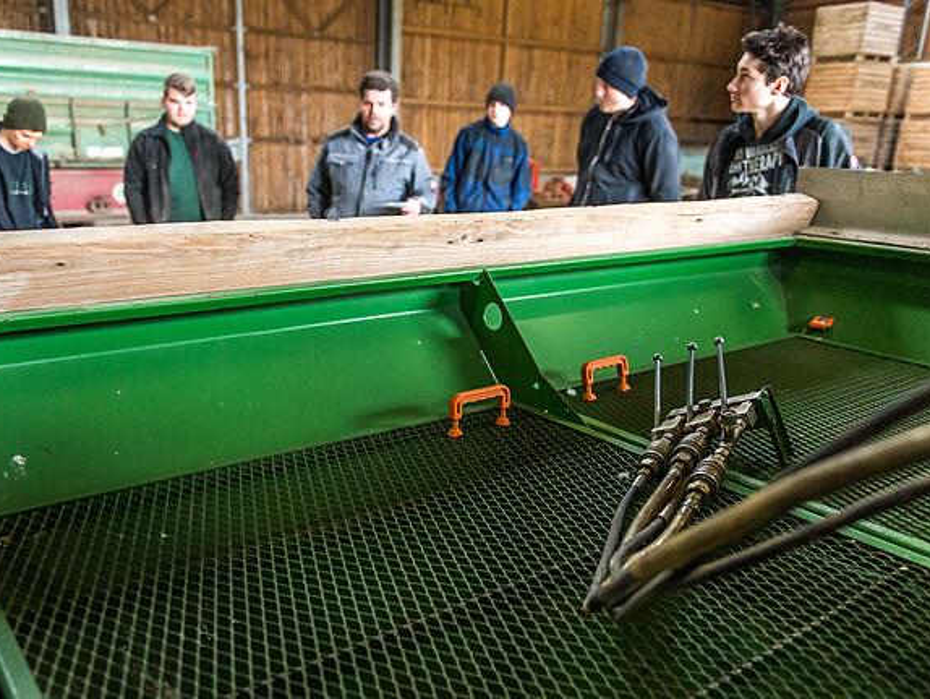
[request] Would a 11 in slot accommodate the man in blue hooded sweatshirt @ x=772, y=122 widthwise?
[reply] No.
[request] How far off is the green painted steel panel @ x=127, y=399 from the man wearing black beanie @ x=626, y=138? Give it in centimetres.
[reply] 272 cm.
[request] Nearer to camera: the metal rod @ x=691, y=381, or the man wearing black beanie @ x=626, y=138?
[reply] The metal rod.
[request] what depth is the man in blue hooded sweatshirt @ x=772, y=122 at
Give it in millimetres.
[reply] 3021 mm.
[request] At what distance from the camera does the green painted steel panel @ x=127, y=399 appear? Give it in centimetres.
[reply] 154 cm.
